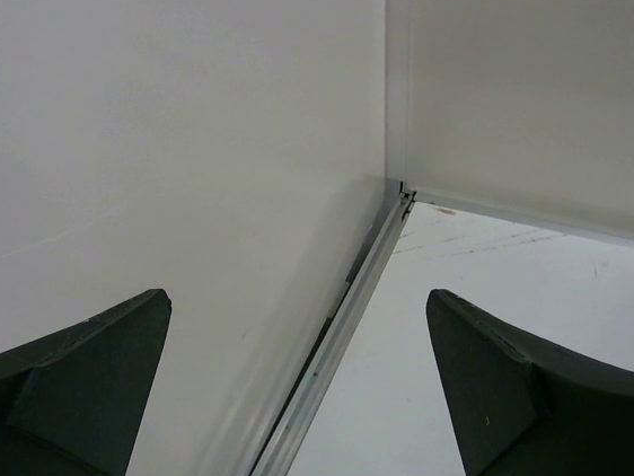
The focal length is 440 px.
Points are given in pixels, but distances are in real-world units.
The segment joining pixel (152, 437) and pixel (486, 42) has a length of 60.4 cm.
Of pixel (152, 437) and pixel (247, 379), the one nearer the lens is pixel (152, 437).
Relative to the camera, pixel (486, 42) sits at a depth of 58.5 cm.
The distance between the lens and pixel (207, 147) is 35.1 cm.
Measured point to point, pixel (220, 69) and pixel (247, 379) are 34.7 cm apart.
